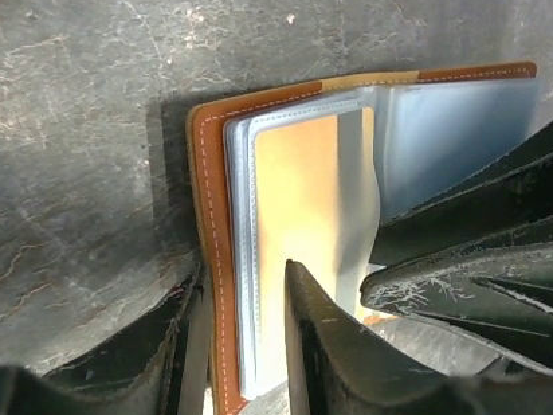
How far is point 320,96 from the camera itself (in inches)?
6.48

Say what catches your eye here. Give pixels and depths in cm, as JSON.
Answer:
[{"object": "tan-gold credit card", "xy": [306, 195], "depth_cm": 16.3}]

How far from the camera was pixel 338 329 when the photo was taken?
9.6 centimetres

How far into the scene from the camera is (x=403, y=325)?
0.26 metres

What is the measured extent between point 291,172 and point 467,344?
8.87 inches

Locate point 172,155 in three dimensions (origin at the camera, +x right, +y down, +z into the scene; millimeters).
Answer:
(-29, -14, 144)

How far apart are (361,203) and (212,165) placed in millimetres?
66

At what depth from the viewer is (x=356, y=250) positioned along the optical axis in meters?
0.19

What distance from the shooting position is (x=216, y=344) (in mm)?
162

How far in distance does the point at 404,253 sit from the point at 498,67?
94 mm

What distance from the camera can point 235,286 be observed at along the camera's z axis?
0.519ft

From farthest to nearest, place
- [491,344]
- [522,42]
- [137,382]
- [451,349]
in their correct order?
[451,349]
[522,42]
[491,344]
[137,382]

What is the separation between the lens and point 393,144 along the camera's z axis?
0.19 metres

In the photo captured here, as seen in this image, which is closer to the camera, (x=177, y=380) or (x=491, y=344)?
(x=177, y=380)

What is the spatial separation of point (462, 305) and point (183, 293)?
103mm

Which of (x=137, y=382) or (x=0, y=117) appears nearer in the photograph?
(x=137, y=382)

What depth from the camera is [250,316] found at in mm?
163

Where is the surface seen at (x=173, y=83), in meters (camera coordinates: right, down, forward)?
(-0.027, -0.033, 0.139)
